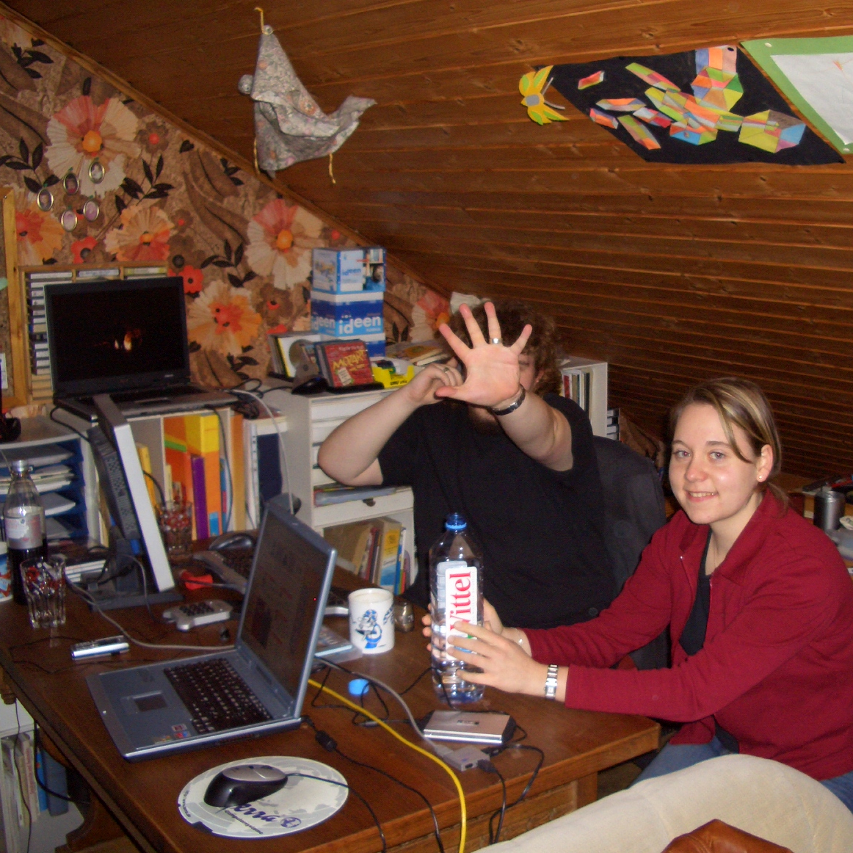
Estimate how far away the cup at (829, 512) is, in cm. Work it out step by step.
Edges: (828, 486), (828, 533)
True size ≈ 12.1 cm
Apparent size = 533 − 486 = 47 px
Focal length ≈ 1190 px
Distance = focal length × true size / apparent size = 1190 × 12.1 / 47 = 306.4 cm
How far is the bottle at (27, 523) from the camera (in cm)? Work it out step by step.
Edges: (14, 461), (25, 604)
True size ≈ 30.0 cm
Apparent size = √((25 − 14)² + (604 − 461)²) = 143 px
Distance = focal length × true size / apparent size = 1190 × 30.0 / 143 = 249.7 cm
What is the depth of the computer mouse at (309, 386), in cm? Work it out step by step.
Edges: (293, 384), (328, 384)
True size ≈ 8.4 cm
Apparent size = 328 − 293 = 35 px
Distance = focal length × true size / apparent size = 1190 × 8.4 / 35 = 285.6 cm
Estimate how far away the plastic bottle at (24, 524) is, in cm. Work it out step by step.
Edges: (13, 460), (25, 604)
True size ≈ 30.1 cm
Apparent size = √((25 − 13)² + (604 − 460)²) = 144 px
Distance = focal length × true size / apparent size = 1190 × 30.1 / 144 = 248.7 cm
